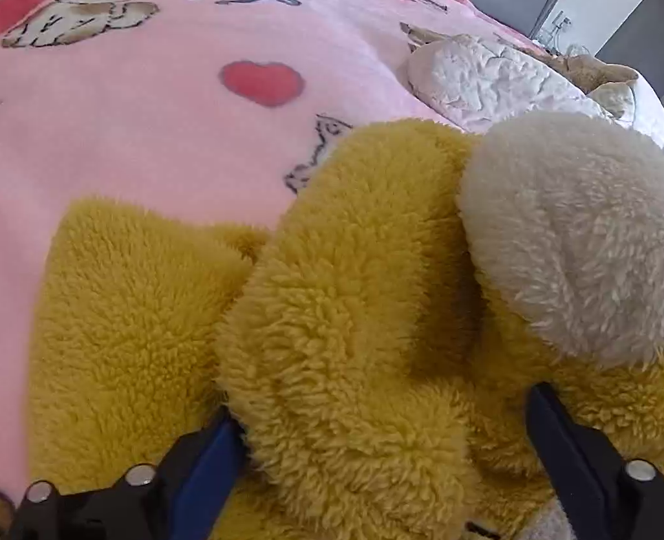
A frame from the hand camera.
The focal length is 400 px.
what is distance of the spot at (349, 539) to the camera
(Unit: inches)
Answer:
It's about 3.4 in away.
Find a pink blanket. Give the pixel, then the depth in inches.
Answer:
(109, 129), 9.7 in
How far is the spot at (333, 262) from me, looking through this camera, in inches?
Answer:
I'd say 3.9 in.
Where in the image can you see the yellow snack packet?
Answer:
I don't see any yellow snack packet in this image.
